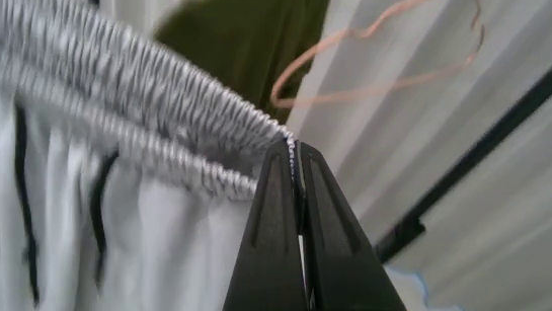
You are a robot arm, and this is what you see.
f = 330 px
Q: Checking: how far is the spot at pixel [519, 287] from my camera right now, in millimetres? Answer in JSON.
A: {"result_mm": 1085}
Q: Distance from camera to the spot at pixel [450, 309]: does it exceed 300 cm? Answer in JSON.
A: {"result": false}
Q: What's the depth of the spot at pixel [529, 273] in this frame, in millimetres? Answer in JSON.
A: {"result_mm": 1045}
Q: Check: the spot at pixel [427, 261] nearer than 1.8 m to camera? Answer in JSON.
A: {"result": true}
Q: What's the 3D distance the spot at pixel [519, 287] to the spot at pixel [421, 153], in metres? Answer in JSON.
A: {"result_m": 0.565}
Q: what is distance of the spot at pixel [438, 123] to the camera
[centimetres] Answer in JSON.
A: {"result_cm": 95.9}
